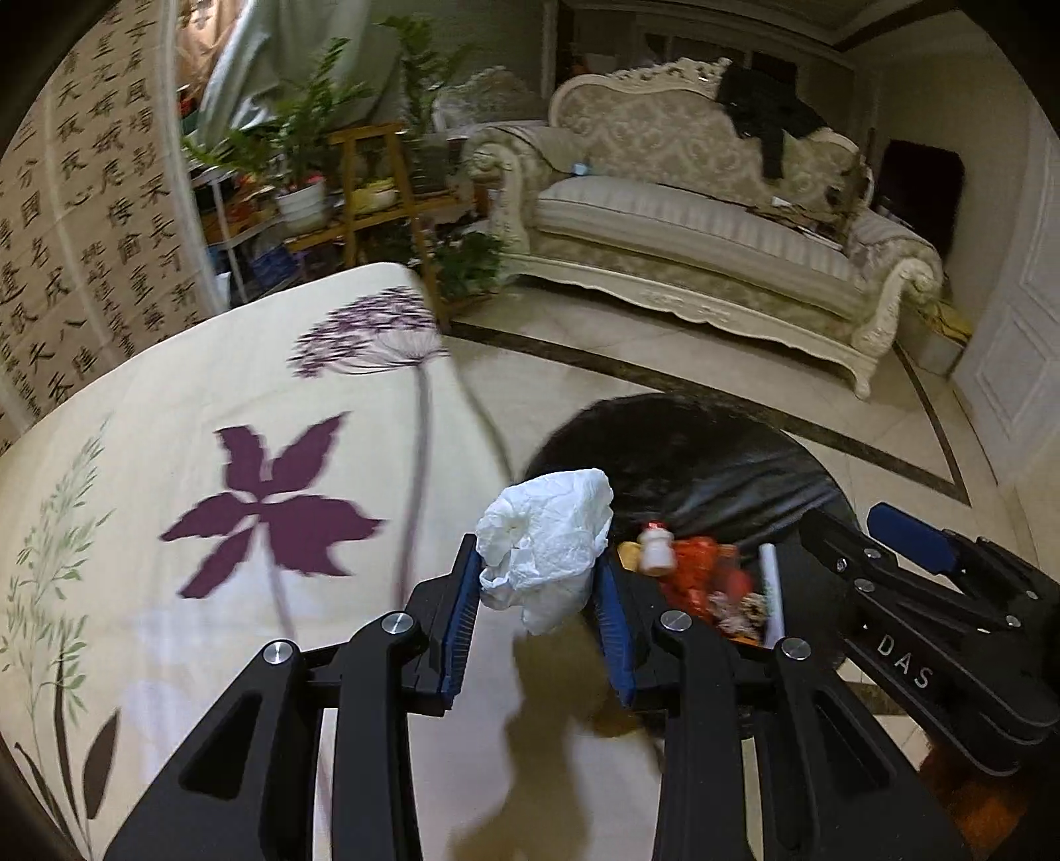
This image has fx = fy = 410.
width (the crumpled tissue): 3 cm
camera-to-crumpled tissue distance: 10 cm
